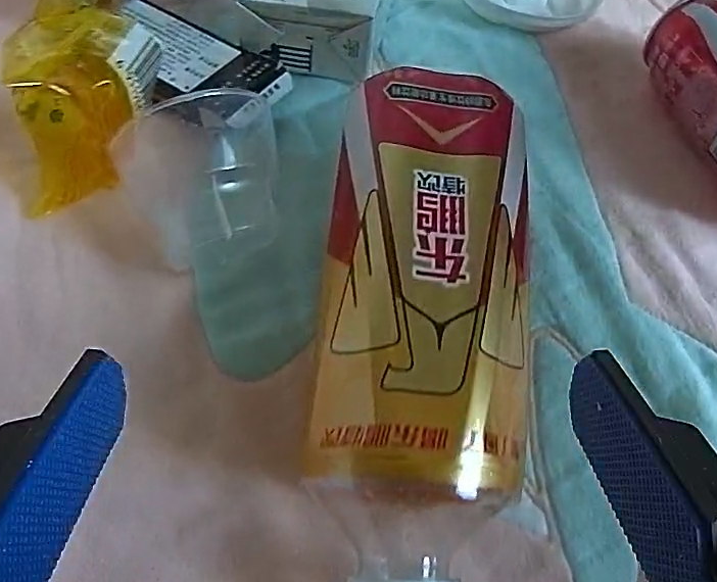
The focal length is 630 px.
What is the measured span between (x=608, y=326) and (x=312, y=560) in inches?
5.55

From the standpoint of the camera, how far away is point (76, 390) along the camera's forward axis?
0.101 meters

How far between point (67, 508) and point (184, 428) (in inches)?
4.70

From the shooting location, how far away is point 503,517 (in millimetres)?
203

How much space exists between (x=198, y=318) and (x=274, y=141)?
0.263 ft

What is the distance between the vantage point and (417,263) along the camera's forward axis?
0.174 meters

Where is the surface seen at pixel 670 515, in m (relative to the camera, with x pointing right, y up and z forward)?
(0.044, -0.034, 0.078)

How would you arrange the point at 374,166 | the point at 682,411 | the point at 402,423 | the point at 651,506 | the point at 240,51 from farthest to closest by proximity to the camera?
the point at 240,51, the point at 682,411, the point at 374,166, the point at 402,423, the point at 651,506

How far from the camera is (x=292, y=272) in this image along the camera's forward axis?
240 millimetres

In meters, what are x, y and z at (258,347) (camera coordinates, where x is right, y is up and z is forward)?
(-0.035, -0.021, 0.225)

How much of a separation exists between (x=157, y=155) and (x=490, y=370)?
0.504 feet

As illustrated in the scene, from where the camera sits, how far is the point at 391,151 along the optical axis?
0.623 feet

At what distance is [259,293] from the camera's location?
0.235 meters

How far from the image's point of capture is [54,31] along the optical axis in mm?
187

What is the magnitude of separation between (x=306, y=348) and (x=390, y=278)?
6.6 cm

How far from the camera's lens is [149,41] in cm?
20.2

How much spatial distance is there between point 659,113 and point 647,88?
0.018 metres

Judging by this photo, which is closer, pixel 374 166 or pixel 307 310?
pixel 374 166

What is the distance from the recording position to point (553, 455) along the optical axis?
0.214 meters

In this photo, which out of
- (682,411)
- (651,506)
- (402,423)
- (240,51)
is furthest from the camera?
(240,51)

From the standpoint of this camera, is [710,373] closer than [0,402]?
No

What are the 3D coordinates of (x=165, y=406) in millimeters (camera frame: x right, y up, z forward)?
(-67, -42, 212)

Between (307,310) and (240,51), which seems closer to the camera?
(307,310)
